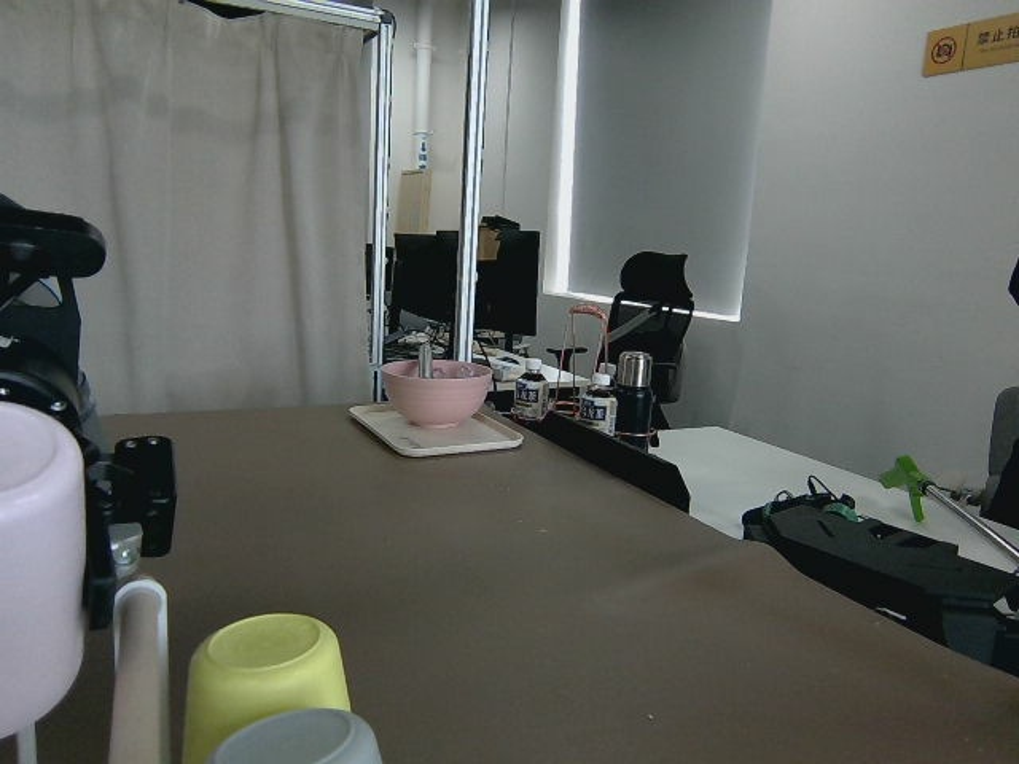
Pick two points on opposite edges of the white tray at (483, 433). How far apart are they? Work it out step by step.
Physical span ≈ 25.6 cm
Edge pixels: (367, 427), (520, 441)
Apparent span = √((520 − 367)² + (441 − 427)²) = 154 px
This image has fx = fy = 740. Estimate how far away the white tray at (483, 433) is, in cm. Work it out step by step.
Distance = focal length × physical span / apparent span = 740 × 25.6 / 154 = 123.0 cm
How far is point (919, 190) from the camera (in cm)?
266.0
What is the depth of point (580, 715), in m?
0.522
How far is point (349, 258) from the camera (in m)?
1.969
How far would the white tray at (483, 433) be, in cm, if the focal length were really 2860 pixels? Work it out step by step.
Distance = focal length × physical span / apparent span = 2860 × 25.6 / 154 = 475.4 cm
